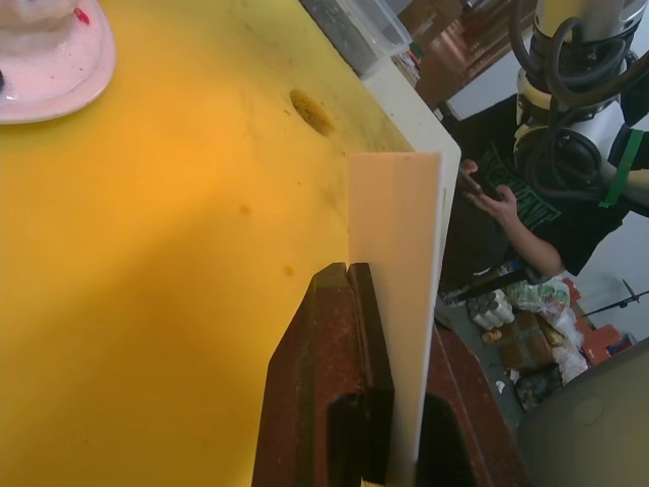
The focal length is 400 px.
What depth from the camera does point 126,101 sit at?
0.170 metres

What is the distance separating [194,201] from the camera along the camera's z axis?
0.557ft

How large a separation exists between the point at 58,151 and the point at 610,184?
366 mm

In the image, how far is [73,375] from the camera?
0.359ft

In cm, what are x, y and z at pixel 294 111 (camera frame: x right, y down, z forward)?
(-2.2, -9.1, 27.0)

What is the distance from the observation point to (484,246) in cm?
96.6

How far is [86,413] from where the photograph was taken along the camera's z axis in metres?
0.108

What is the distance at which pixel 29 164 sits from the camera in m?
0.129

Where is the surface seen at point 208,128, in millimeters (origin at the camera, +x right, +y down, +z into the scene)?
(-59, -59, 198)

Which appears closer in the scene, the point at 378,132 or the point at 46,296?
the point at 46,296

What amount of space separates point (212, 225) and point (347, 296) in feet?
0.368

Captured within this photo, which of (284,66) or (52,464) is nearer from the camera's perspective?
(52,464)

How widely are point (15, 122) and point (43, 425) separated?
0.297 feet

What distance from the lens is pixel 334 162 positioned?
0.276m

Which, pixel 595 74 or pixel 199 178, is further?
pixel 595 74

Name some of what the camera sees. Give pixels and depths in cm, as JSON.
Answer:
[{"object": "seated person", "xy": [527, 208], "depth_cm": 101.8}]

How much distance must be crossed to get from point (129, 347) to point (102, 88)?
0.324 ft

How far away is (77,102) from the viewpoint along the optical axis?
0.141m
